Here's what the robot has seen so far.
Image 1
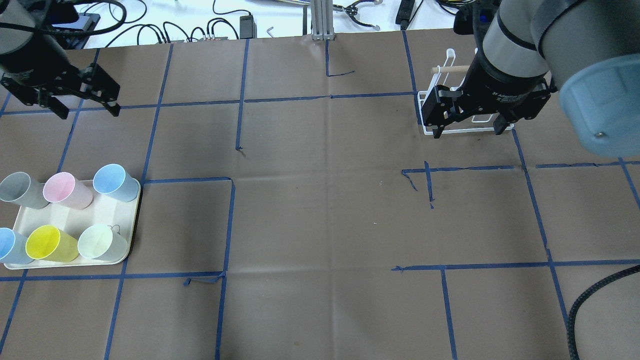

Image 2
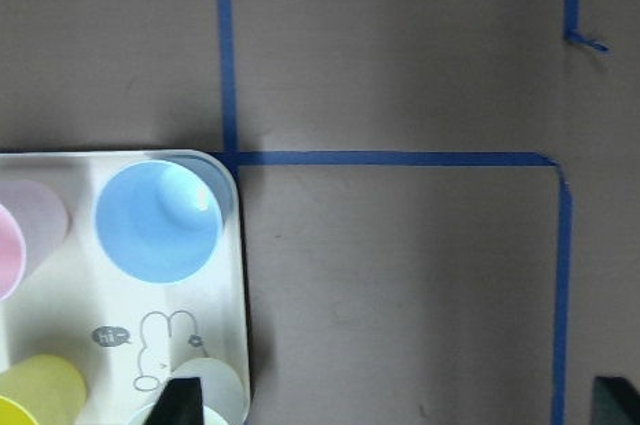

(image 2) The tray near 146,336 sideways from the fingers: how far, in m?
0.170 m to the left to line up with the tray near 146,336.
